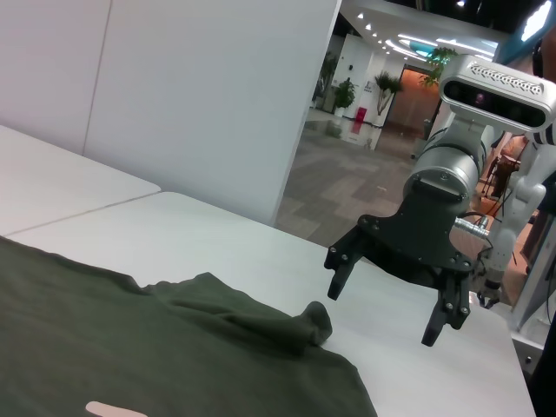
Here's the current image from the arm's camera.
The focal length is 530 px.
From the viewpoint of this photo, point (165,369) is 43.6 cm away.
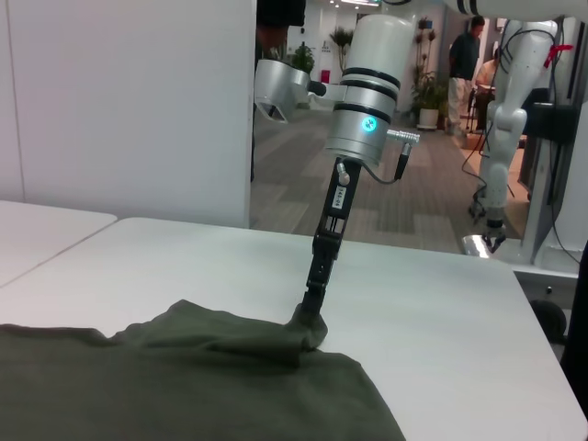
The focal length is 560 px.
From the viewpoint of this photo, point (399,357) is 53.0 cm away.
